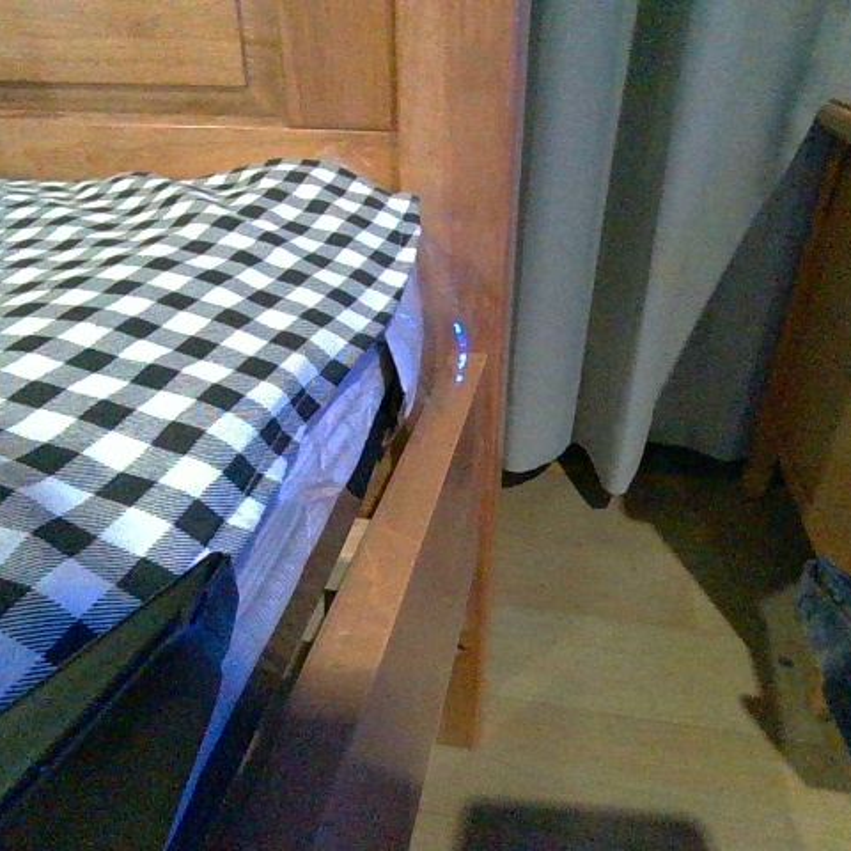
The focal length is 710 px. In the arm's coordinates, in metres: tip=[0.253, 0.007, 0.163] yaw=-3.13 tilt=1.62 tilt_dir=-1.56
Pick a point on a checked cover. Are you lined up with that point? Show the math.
Checked cover: pixel (100, 355)
Spot straight below the gripper: (503, 706)
Error right in the picture ~ -0.116 m
Error up in the picture ~ 0.121 m
Picture right, in the arm's axes = (cos(yaw), sin(yaw)) = (cos(-3.13), sin(-3.13)) = (-1.000, -0.012)
Picture up, in the arm's axes = (-sin(yaw), cos(yaw)) = (0.012, -1.000)
Move = error right * picture right + error up * picture up = -0.116 * (-1.000, -0.012) + 0.121 * (0.012, -1.000) = (0.117, -0.120) m
Target = tip + move = (0.253, 0.007) + (0.117, -0.120) = (0.370, -0.113) m
Distance to move = sqrt(0.117**2 + (-0.120)**2) = 0.168 m
Lined up (within 0.02 m)? 0.168 >= 0.02, so no
